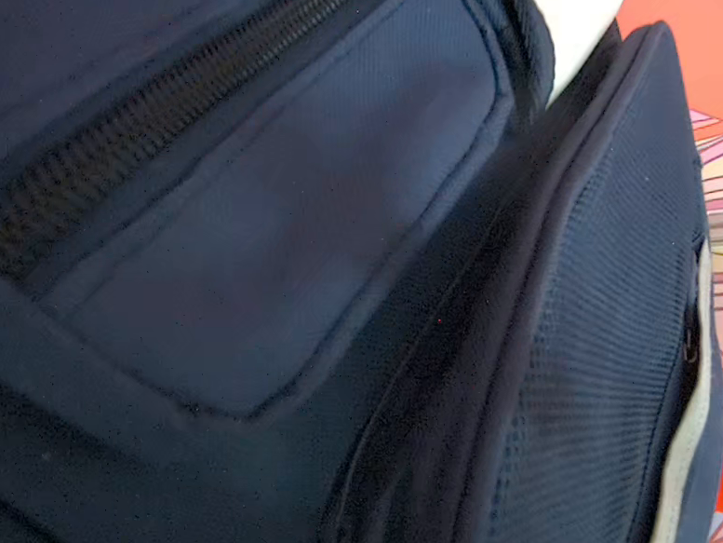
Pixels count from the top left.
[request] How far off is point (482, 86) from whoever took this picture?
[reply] 14.5cm
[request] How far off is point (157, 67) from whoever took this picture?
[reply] 9.6cm
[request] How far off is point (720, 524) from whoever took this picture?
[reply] 67.1cm
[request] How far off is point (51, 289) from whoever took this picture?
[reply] 8.0cm
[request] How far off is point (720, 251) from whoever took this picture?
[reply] 78.8cm
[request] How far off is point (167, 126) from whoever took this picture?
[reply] 9.4cm
